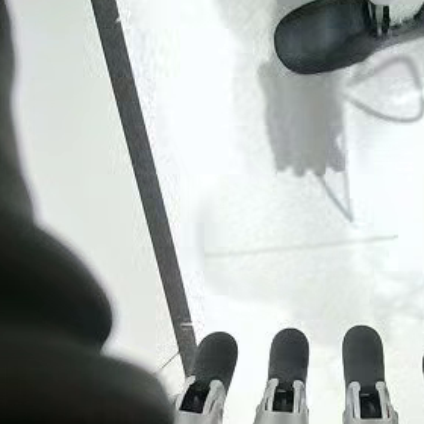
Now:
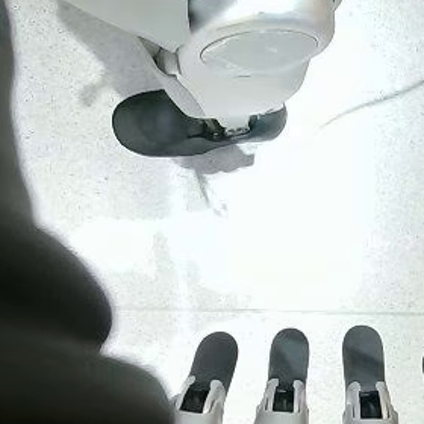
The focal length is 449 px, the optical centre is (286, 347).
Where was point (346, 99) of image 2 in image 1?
out of view
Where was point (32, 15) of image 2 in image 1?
out of view
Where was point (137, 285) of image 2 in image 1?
[303, 219]
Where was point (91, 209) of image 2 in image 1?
[257, 146]
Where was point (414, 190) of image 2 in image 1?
out of view
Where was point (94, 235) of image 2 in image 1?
[261, 172]
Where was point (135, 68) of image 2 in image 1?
out of view
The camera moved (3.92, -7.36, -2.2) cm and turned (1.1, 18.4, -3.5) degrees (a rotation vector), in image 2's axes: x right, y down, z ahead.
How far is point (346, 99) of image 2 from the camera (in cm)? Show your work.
In image 1: out of view, so can't triangulate
Estimated depth ≈ 50.9 cm
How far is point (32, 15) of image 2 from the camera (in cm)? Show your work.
In image 1: out of view, so can't triangulate
Estimated depth ≈ 44.4 cm
